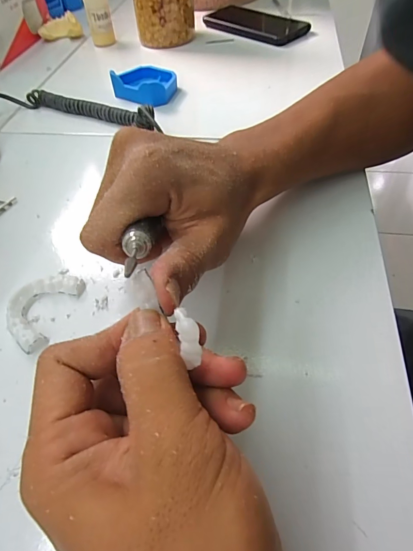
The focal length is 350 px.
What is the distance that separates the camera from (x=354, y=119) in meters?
0.280

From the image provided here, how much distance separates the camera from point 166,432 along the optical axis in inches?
4.08

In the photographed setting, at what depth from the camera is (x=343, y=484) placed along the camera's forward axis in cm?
17.0

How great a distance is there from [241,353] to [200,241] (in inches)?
2.98

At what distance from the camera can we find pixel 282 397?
198mm

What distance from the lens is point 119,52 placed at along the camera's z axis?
1.823ft

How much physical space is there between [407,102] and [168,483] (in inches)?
13.25

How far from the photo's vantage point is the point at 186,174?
18.9cm

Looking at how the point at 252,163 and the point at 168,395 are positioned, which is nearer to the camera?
the point at 168,395

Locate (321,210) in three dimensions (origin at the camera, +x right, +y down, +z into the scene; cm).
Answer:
(9.5, -5.2, 30.0)

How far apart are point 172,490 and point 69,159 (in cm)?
35.2

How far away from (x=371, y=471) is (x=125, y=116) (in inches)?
15.36

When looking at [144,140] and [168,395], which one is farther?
[144,140]

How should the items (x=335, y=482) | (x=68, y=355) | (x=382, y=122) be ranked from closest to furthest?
(x=68, y=355) < (x=335, y=482) < (x=382, y=122)

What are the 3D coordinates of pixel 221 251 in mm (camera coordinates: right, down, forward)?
(8, -12, 196)

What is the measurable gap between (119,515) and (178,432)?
2.9 cm

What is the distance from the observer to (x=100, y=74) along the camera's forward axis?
535 mm

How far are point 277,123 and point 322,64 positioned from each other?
31.3 cm

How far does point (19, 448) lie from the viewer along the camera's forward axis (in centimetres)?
18.1

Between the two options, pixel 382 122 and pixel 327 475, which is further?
pixel 382 122

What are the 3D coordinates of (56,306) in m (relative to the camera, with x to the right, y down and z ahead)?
(-0.106, 0.023, 0.240)

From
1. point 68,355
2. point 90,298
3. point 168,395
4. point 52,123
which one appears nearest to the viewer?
point 168,395

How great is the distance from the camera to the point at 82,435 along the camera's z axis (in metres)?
0.122
